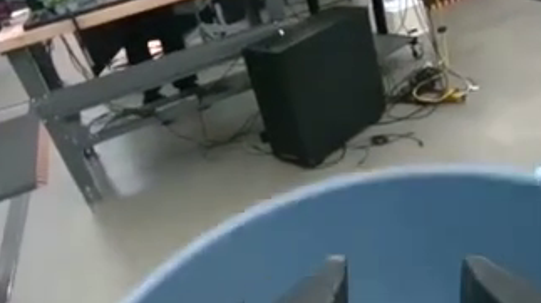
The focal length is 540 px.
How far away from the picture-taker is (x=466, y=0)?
13.171 feet

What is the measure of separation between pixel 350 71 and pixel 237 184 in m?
0.724

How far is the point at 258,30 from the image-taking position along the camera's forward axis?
8.241 feet

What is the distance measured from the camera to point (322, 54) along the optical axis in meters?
2.331

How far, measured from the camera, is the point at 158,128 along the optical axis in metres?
3.212

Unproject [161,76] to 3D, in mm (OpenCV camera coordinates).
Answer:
(-491, -345, 2652)

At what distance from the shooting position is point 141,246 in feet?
7.341

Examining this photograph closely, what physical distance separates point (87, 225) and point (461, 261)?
2.530m

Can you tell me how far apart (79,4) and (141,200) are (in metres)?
0.875

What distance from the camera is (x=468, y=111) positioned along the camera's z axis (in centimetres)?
251.8

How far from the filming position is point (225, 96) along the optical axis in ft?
9.067

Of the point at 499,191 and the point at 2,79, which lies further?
the point at 2,79

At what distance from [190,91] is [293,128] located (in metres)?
0.704

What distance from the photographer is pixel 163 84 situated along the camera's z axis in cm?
268.0

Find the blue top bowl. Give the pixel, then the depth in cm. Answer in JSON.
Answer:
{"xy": [406, 238], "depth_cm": 15.1}

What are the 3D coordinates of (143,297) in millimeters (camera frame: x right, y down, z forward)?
(-30, 35, 133)

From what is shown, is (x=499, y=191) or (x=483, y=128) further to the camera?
(x=483, y=128)
